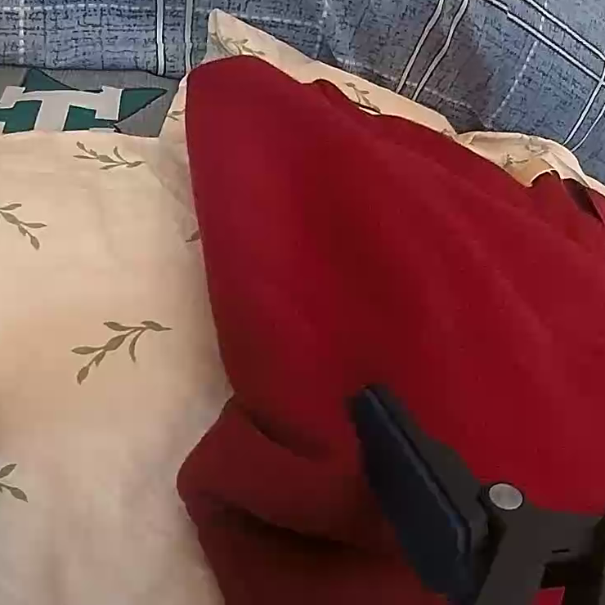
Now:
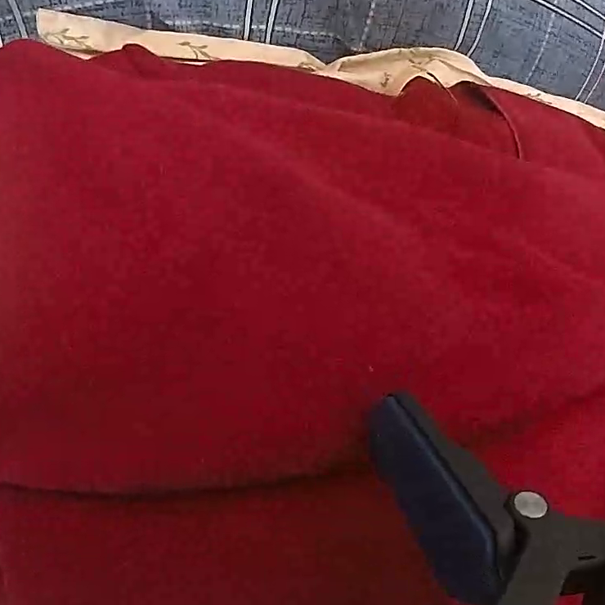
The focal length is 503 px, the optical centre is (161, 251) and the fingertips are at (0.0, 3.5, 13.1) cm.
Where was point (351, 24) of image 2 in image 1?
[491, 103]
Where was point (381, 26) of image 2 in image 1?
[512, 110]
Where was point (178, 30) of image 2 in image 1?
[344, 69]
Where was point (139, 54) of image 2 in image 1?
[331, 92]
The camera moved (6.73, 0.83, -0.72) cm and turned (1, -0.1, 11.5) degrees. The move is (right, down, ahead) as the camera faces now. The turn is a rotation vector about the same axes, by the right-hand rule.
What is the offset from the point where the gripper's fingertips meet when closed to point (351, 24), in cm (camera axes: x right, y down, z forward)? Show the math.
Match in image 1: (491, 103)
Lens distortion: too large to triangulate
Depth ≈ 25.6 cm
Right of the camera ≈ 11.1 cm
Down from the camera ≈ -13.2 cm
From the fingertips = (right, down, depth) - fingertips = (11.1, -13.2, 25.6) - (0.0, 3.5, 13.1) = (11.1, -16.7, 12.5) cm
Would closing now pinch that exact spot? no
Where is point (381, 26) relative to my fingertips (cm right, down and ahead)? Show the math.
Match in image 1: (512, 110)
Lens distortion: too large to triangulate
Depth ≈ 25.8 cm
Right of the camera ≈ 13.1 cm
Down from the camera ≈ -13.4 cm
From the fingertips = (right, down, depth) - fingertips = (13.1, -13.4, 25.8) - (0.0, 3.5, 13.1) = (13.1, -16.9, 12.7) cm
Would closing now pinch that exact spot? no
